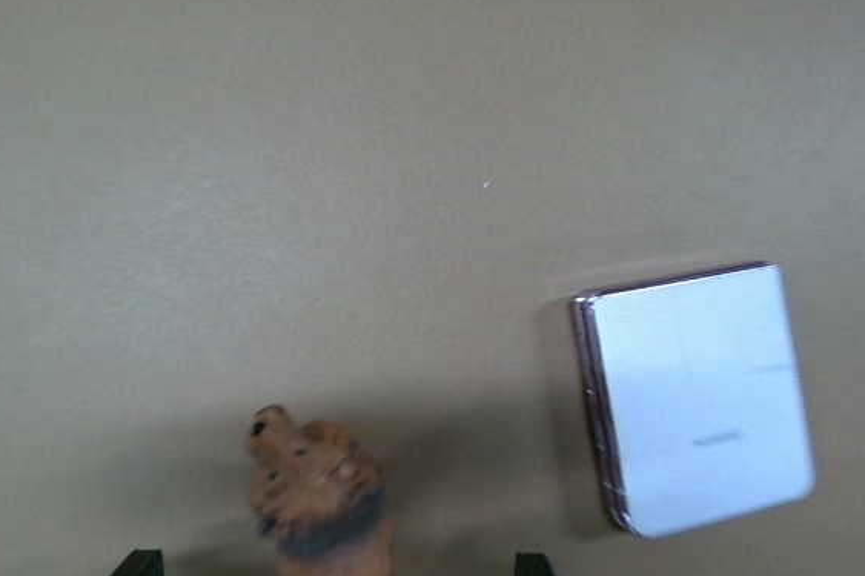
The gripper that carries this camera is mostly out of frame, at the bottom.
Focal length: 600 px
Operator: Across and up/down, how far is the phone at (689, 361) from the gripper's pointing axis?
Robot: Right 120mm and up 51mm.
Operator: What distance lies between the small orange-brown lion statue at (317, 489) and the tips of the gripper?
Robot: 29mm.
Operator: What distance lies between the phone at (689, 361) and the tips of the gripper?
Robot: 139mm.
